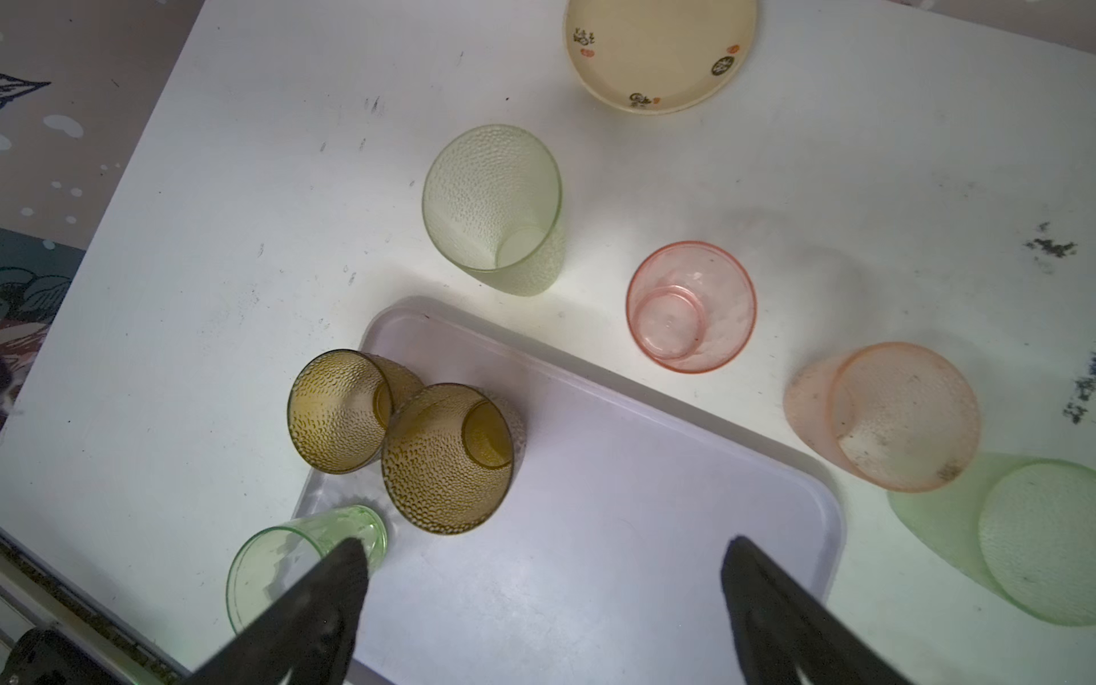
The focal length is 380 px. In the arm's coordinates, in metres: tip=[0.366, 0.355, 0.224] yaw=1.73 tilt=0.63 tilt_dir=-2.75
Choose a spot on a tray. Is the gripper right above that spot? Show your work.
Tray: at (652, 475)
Going straight down, the gripper lands at: (591, 451)
Offset right in the image ~ 0.045 m
Offset up in the image ~ -0.015 m
Image right, in the arm's axes = (cos(yaw), sin(yaw)) = (cos(1.73), sin(1.73)) = (-0.159, 0.987)
Image up, in the arm's axes = (-sin(yaw), cos(yaw)) = (-0.987, -0.159)
Move = offset right * image right + offset up * image up = 0.045 * (-0.159, 0.987) + (-0.015) * (-0.987, -0.159) = (0.008, 0.047) m
Goal = tip + move = (0.366, 0.355) + (0.008, 0.047) = (0.374, 0.402) m
Length of the move = sqrt(0.008**2 + 0.047**2) = 0.048 m
Lined up (within 0.02 m)? 0.048 >= 0.02, so no
